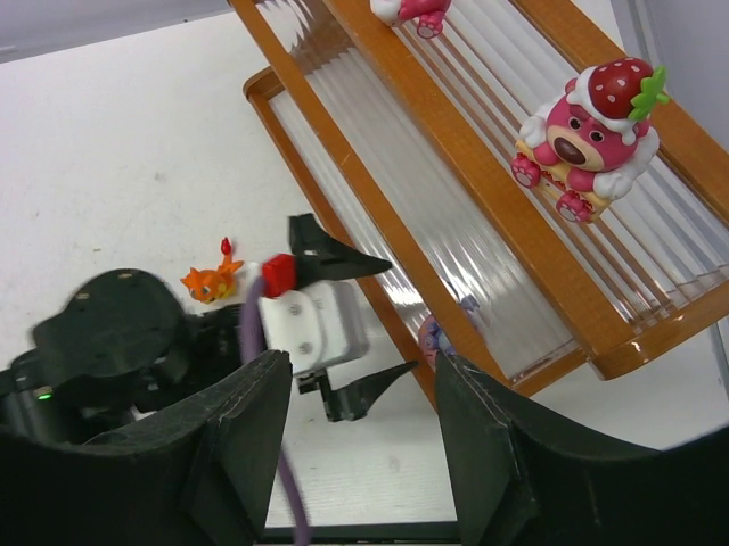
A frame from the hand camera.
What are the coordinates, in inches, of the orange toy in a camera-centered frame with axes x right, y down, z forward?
[-6.8, 0.6, 19.9]
